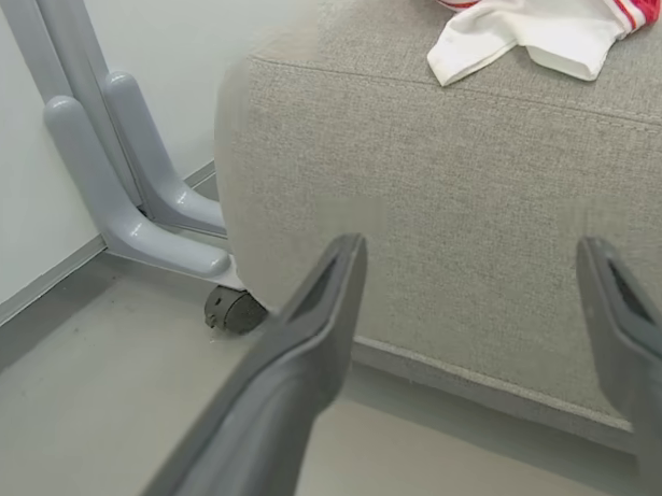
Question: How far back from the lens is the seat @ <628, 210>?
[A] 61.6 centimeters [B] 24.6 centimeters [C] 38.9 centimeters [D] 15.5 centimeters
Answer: B

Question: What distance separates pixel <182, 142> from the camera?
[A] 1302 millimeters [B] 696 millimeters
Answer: B

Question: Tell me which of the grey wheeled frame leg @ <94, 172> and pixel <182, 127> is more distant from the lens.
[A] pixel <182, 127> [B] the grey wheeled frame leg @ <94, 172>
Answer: A

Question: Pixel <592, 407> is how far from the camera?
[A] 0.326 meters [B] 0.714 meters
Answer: A

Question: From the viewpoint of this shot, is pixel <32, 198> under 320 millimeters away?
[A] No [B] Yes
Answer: A

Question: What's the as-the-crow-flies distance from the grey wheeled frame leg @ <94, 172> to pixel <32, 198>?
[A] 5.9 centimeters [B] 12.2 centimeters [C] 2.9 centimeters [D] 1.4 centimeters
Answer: A

